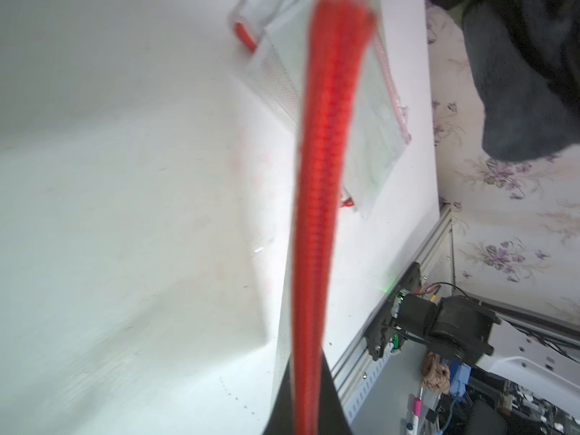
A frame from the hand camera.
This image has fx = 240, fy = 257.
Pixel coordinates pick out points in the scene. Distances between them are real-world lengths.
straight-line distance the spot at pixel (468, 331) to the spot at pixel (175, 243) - 0.436 m.
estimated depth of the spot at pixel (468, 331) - 0.366 m.
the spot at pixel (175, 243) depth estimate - 0.204 m.
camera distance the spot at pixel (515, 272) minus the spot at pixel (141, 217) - 0.396 m.
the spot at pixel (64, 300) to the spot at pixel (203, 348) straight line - 0.110 m.
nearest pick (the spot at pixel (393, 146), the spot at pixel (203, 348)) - The spot at pixel (203, 348).
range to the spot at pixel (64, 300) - 0.167 m.
